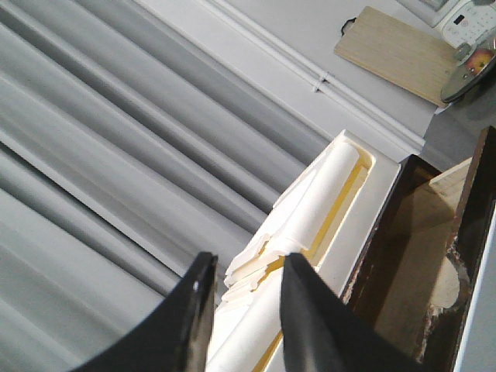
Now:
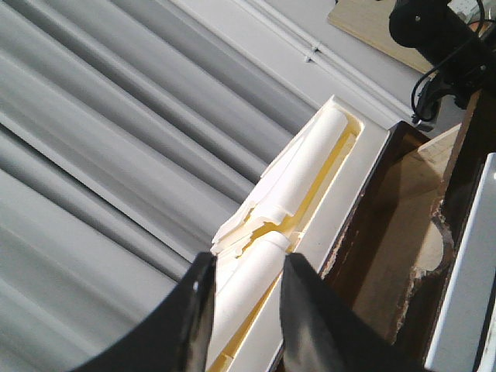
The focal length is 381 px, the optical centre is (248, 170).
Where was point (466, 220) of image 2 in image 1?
[480, 257]
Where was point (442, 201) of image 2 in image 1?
[456, 238]
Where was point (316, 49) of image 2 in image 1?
[324, 80]
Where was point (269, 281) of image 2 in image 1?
hidden
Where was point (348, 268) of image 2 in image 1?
[364, 303]
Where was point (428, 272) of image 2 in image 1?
[445, 309]
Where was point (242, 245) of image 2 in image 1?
[257, 278]
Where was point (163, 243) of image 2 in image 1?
[174, 273]
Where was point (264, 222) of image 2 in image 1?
[279, 256]
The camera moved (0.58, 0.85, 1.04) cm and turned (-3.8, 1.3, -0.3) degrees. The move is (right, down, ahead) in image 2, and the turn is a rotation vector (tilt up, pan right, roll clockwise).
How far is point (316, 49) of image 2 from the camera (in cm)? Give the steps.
In image 1: (324, 80)
Lens distortion: small
With the camera's turn undone = (324, 80) rotated by (3.8, -1.3, 0.3) degrees = (317, 54)
Shift in y = 54 − 49 = 5 px, too small to triangulate
Depth by eye ≈ 113.4 cm
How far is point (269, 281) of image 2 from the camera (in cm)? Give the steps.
In image 1: hidden, so can't triangulate
Depth by eye ≈ 31.5 cm
